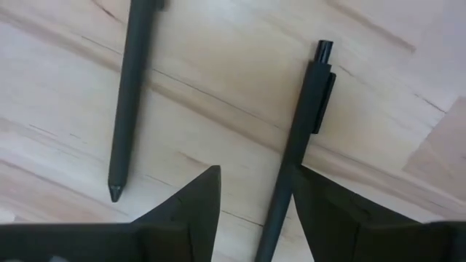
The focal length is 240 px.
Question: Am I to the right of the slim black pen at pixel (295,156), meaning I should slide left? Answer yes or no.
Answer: No

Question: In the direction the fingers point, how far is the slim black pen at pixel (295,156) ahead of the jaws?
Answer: 1.3 centimeters from the fingertips.

